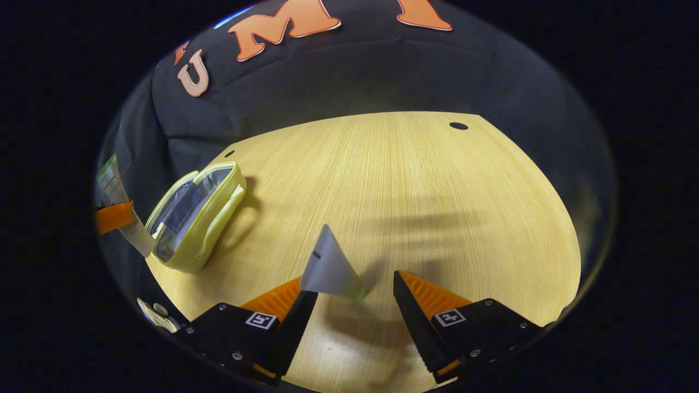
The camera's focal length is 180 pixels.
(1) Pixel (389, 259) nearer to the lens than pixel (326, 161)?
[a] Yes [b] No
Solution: [a]
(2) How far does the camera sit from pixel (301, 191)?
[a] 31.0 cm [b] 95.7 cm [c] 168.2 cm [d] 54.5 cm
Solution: [a]
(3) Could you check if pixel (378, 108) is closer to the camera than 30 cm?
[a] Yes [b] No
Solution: [b]
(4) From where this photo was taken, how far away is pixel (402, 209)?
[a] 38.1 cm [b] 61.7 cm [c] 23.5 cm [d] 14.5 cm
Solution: [c]
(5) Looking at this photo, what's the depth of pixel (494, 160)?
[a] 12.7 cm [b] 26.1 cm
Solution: [b]
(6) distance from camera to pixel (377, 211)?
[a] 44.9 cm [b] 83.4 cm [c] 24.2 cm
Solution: [c]
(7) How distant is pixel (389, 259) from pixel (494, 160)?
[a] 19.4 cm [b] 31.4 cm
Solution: [b]
